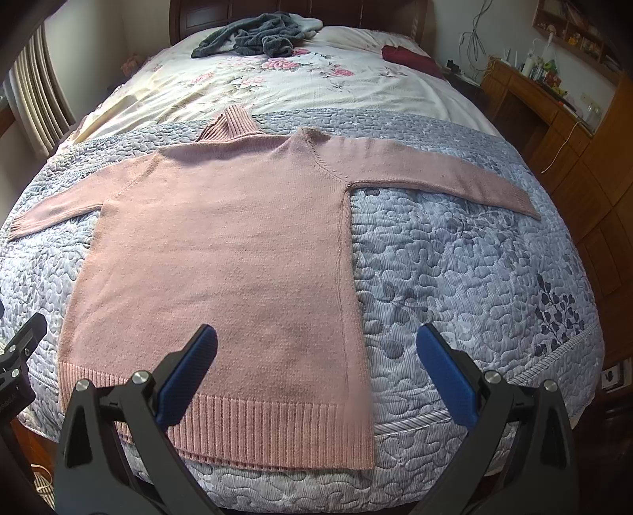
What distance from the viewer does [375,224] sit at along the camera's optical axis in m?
0.324

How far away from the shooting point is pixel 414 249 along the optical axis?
30.8cm

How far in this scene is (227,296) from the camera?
0.268m

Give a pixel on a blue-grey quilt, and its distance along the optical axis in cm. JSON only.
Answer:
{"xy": [467, 277], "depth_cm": 29.5}

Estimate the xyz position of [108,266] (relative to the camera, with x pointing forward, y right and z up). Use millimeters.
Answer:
(267, -317, -9)

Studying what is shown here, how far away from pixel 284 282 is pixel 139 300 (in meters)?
0.196

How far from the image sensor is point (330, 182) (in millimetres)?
372

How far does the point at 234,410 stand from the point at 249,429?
1.03 inches

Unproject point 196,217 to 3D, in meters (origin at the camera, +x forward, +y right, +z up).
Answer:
(0.336, -0.185, 0.065)

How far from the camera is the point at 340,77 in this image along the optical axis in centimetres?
66.9

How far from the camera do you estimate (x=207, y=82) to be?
23.96 inches

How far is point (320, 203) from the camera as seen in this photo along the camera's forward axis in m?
0.348

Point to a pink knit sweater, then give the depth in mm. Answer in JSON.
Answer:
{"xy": [221, 253], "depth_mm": 301}

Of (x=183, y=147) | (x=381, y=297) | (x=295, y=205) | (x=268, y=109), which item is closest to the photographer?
(x=381, y=297)

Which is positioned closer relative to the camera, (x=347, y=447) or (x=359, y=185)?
(x=347, y=447)

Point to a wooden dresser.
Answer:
[554, 107]

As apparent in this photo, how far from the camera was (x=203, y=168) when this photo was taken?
40.9 cm

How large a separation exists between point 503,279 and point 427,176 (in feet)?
0.723

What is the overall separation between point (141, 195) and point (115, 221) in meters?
0.073

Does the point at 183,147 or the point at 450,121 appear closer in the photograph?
the point at 183,147
